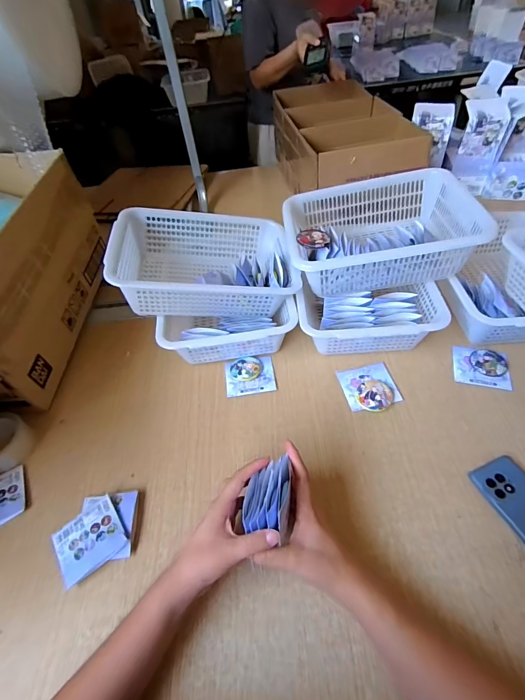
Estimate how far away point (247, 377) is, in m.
0.676
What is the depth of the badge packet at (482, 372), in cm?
64.9
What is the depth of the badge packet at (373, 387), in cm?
64.0
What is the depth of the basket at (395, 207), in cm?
70.8
